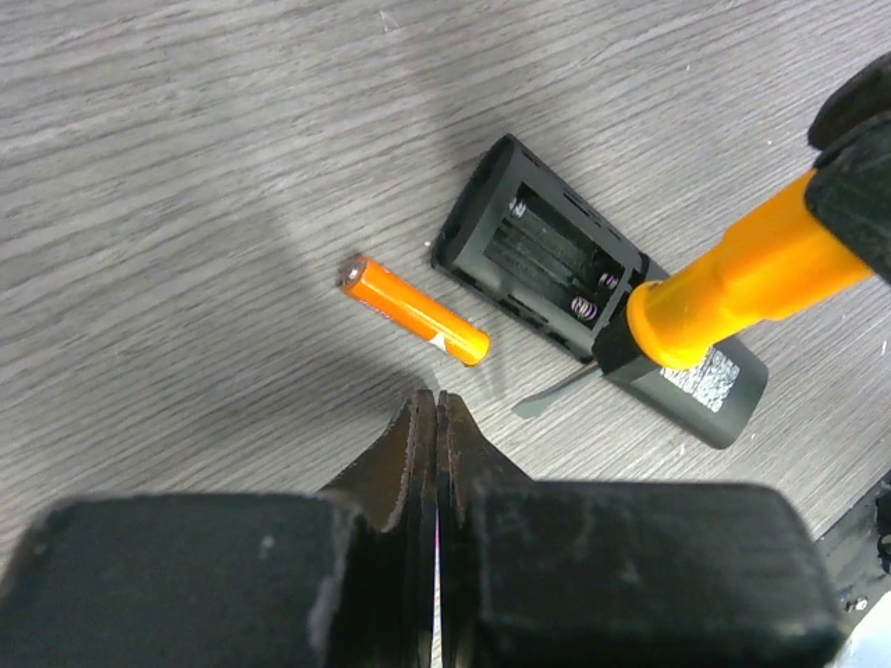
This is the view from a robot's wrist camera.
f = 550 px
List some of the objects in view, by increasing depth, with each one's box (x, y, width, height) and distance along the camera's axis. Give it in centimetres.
1. orange battery: [341, 256, 149, 110], 12.7 cm
2. black plastic device: [432, 135, 335, 313], 14.7 cm

